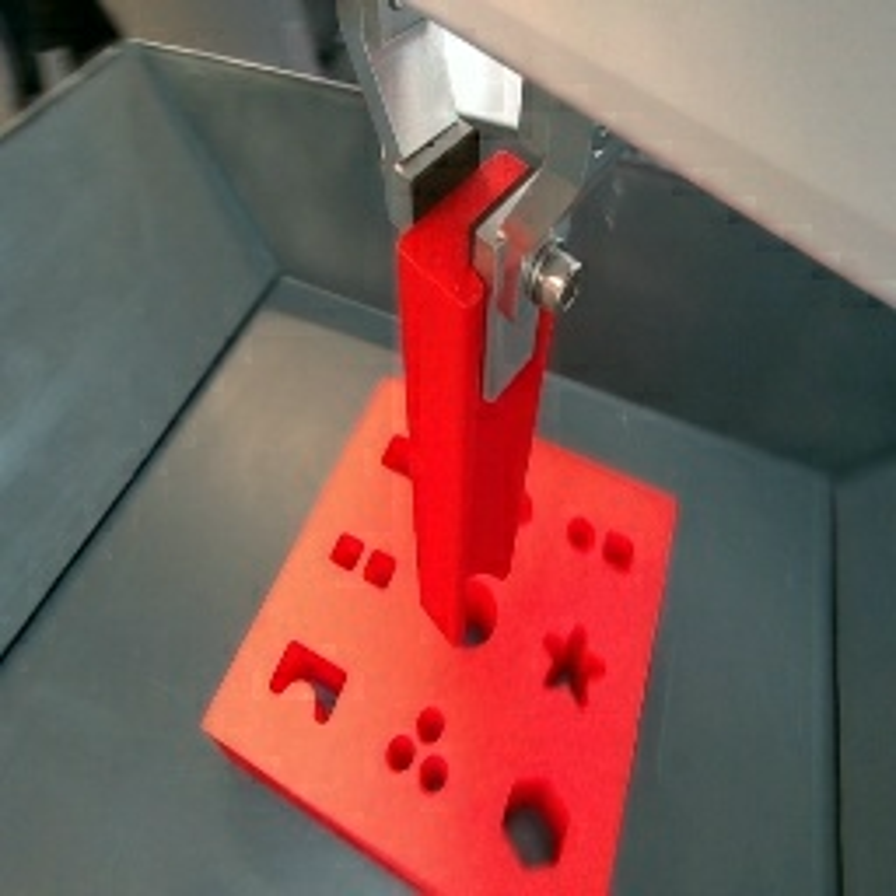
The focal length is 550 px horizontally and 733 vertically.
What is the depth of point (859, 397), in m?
0.400
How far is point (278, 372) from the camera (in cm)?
51.0
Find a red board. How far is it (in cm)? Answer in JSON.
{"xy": [344, 694], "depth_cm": 31.9}
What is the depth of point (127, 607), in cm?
40.2
